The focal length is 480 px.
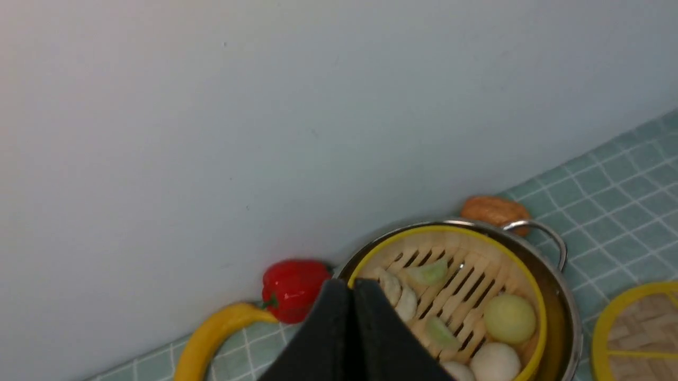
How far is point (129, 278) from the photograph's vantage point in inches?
21.95

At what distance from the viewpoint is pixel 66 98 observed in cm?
40.8

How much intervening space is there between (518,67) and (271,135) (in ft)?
1.046

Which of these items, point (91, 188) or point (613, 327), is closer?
point (91, 188)

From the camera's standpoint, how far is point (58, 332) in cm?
56.5

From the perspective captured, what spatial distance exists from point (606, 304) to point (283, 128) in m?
0.440

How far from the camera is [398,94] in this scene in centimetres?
54.7

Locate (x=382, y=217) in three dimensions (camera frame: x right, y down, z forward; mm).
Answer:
(57, 30, 668)

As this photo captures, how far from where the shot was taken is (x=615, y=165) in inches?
29.02

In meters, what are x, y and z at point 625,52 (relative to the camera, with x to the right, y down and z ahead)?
(0.387, -0.197, 0.654)

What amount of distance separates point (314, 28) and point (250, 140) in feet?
0.434

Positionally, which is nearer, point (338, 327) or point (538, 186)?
point (338, 327)

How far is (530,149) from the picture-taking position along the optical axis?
70.6 centimetres

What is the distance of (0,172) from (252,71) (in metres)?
0.241

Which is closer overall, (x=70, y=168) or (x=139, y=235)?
(x=70, y=168)

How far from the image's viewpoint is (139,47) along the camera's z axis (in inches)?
15.98

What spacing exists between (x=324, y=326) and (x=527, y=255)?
1.752 ft

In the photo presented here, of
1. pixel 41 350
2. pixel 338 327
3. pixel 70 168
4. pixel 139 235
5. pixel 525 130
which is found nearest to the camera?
pixel 338 327

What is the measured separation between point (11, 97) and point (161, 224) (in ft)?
0.625

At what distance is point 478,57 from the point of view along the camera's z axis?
0.560 meters

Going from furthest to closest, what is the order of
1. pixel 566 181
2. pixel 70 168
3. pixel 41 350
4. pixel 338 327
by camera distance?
pixel 566 181 > pixel 41 350 > pixel 70 168 > pixel 338 327

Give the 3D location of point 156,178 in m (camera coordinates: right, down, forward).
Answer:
(-0.189, -0.019, 0.490)

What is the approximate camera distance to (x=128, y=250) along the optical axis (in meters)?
0.533
